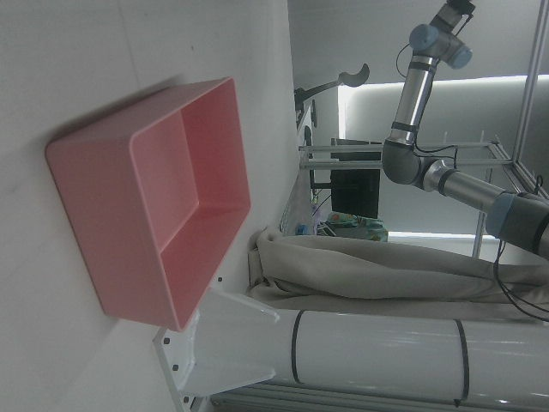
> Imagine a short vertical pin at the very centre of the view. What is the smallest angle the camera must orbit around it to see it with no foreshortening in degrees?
13
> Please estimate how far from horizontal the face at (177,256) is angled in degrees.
90
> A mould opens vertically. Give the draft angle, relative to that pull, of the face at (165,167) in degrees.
90
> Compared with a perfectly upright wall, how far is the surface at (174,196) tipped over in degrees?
90
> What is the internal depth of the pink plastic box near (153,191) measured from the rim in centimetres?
9.8
